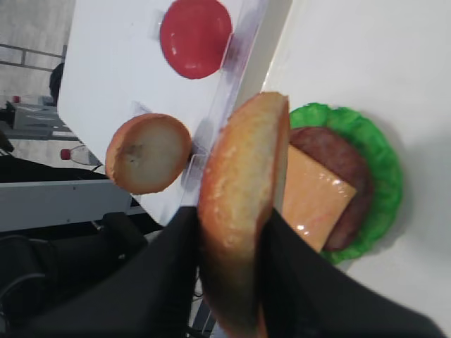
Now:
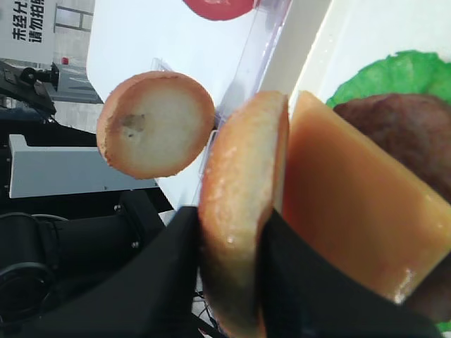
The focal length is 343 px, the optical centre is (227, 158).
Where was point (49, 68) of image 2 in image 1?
[4, 107]
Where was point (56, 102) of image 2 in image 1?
[11, 140]
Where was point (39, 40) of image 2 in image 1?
out of view
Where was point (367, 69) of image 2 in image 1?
[293, 112]
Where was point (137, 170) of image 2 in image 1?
[135, 187]
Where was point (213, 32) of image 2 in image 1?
[185, 83]
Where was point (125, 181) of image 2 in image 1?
[86, 212]
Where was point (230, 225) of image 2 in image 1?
moved
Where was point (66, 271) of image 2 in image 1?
[63, 282]
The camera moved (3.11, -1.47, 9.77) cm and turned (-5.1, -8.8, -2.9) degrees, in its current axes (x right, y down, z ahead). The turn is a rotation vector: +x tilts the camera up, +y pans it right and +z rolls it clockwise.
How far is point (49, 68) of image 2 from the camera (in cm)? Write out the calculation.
In image 1: (4, 107)
Lens distortion: small
Corrected for the turn = (4, 107) rotated by (5.1, 8.8, 2.9) degrees = (73, 71)
Shift in x = 73 - 49 = 24 px
Pixels from centre = 73 - 227 = -154 px
Depth = (focal length · move right - pixels from centre · move ahead) / shift = (343 · 3.11 - (-154) · 9.77) / 24 = (1066.73 - (-1504.58)) / 24 = 2571.31 / 24 = 107.1 cm
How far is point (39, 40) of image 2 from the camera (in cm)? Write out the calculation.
In image 1: out of view, so can't triangulate
Depth ≈ 213.0 cm
